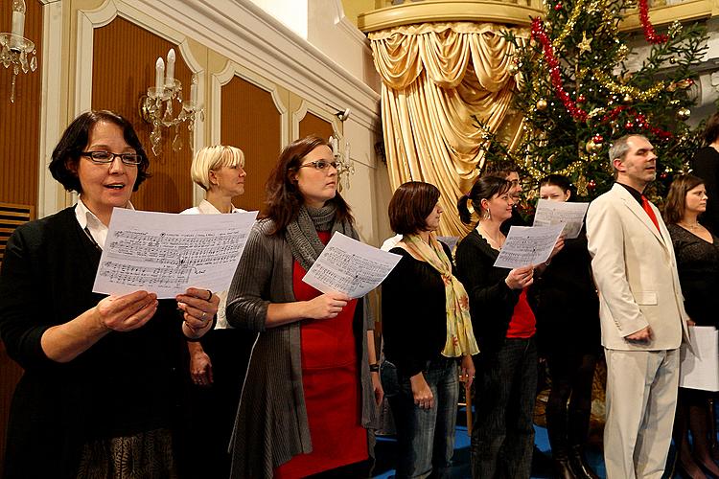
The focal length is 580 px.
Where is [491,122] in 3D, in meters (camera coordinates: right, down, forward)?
(1.21, -1.08, 5.28)

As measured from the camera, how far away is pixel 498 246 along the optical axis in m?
2.64

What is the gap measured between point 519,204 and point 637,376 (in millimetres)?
2255

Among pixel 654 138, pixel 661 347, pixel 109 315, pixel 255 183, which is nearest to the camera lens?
pixel 109 315

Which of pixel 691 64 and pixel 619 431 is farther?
pixel 691 64

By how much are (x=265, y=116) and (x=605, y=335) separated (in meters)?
2.36

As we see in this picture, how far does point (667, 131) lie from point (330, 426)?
4.14 meters

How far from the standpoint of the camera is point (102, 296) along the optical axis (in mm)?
1287

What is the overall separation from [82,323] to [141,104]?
68.6 inches

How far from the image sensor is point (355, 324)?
1879mm

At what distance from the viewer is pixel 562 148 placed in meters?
4.59

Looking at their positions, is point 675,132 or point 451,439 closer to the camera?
point 451,439

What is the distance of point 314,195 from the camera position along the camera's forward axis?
1.87 metres

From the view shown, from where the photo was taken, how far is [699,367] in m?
2.72

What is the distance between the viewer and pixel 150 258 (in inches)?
44.2

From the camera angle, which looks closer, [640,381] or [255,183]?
[640,381]

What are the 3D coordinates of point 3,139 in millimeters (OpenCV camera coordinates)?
(-1230, -346, 1992)

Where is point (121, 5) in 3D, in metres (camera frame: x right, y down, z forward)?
(-1.04, -1.02, 2.52)

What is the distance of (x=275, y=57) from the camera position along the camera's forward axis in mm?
3773

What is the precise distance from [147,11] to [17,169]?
1.05m

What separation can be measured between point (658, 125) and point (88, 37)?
4.19m

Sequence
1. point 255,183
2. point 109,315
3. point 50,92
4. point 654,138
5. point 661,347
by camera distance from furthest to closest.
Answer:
point 654,138
point 255,183
point 661,347
point 50,92
point 109,315

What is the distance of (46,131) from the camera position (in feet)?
7.11
